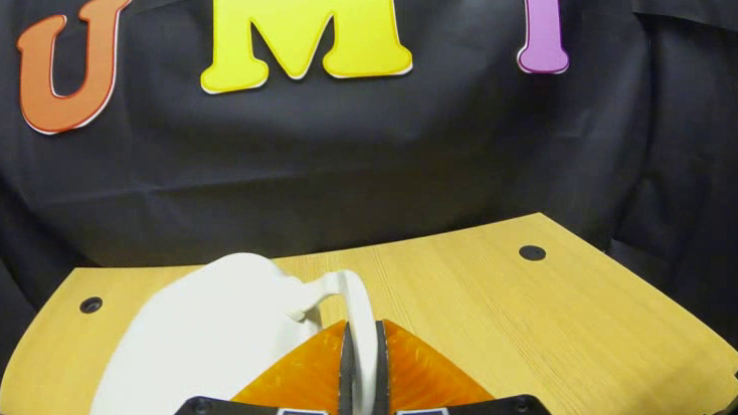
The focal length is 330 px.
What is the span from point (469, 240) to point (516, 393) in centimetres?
37.4

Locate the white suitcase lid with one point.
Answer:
[201, 354]

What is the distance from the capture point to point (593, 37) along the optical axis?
52.6cm

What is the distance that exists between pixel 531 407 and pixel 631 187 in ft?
3.281

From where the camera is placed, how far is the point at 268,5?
40.3 cm

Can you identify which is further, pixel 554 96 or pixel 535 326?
pixel 554 96

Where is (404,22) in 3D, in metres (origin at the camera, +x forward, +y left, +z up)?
(0.458, -0.060, 0.353)

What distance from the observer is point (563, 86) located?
0.566 meters

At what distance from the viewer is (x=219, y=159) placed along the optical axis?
0.495 meters

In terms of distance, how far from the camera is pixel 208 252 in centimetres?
56.1

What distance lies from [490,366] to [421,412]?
13.47 inches

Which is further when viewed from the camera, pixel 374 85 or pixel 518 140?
pixel 518 140

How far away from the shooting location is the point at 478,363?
34.8 cm

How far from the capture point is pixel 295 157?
1.707 feet

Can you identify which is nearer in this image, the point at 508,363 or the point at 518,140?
the point at 508,363

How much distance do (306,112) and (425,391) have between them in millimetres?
488

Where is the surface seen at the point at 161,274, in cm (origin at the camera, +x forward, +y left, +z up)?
(52.1, 40.2, -15.5)

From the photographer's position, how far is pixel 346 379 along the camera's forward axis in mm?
97
